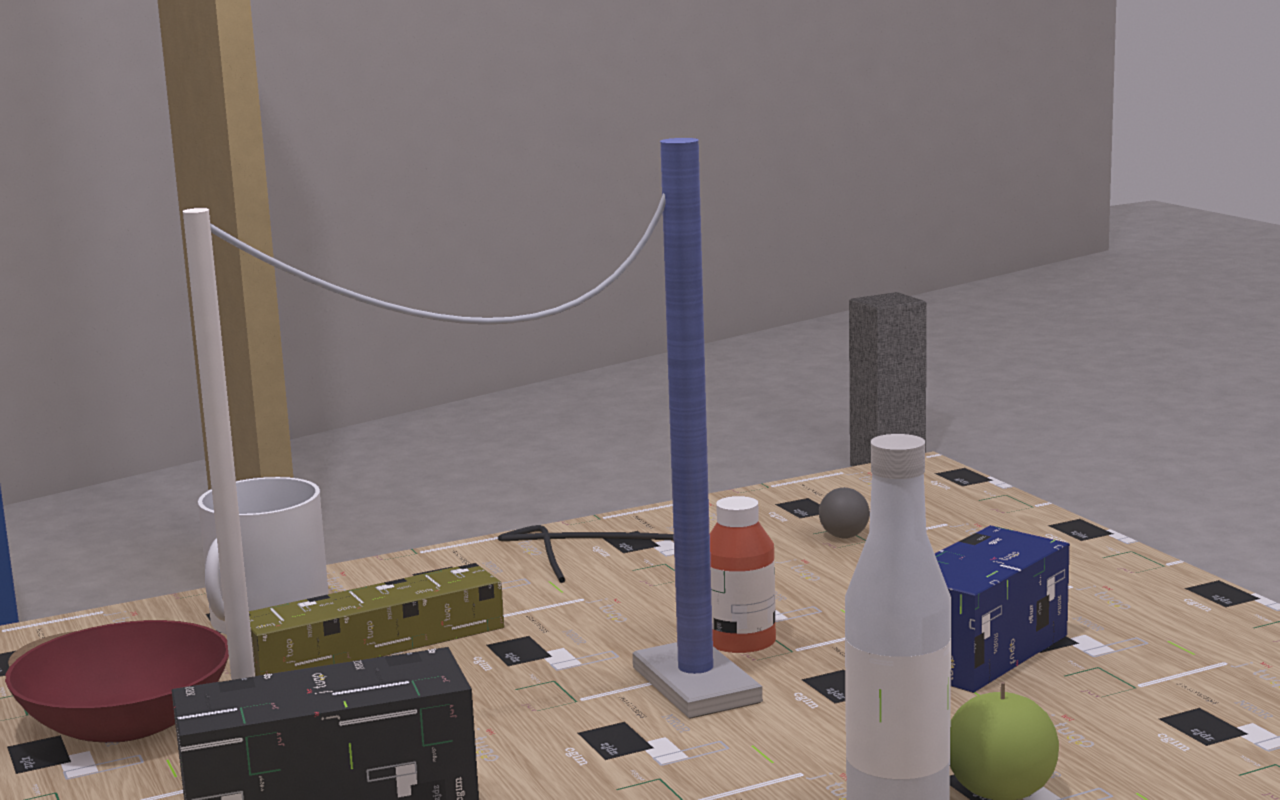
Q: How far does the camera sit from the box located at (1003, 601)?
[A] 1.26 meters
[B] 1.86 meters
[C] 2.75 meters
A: [A] 1.26 meters
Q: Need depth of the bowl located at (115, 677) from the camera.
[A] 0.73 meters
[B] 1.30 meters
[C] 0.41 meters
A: [B] 1.30 meters
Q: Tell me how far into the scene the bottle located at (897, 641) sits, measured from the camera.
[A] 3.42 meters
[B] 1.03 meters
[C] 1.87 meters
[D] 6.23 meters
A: [B] 1.03 meters
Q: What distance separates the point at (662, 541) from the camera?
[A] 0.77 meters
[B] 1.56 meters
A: [B] 1.56 meters
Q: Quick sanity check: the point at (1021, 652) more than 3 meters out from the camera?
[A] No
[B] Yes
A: [A] No
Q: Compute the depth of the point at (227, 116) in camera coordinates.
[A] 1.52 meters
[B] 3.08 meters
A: [B] 3.08 meters
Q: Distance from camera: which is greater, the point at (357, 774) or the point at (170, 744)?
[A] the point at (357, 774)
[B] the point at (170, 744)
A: [B] the point at (170, 744)
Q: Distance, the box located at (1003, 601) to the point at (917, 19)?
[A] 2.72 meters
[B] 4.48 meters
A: [B] 4.48 meters
